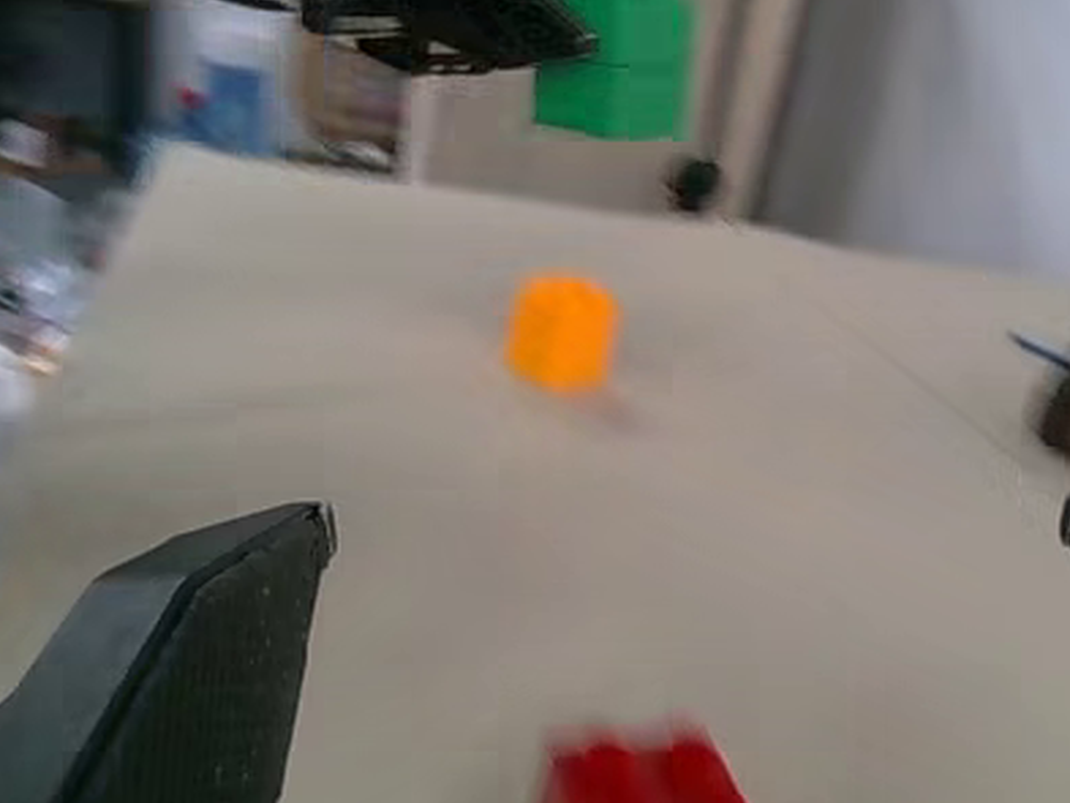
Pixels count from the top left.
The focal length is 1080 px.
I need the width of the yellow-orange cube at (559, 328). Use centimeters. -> Close to 4.4 cm.
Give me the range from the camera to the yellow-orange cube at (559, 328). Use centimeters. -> 42.3 cm or so.
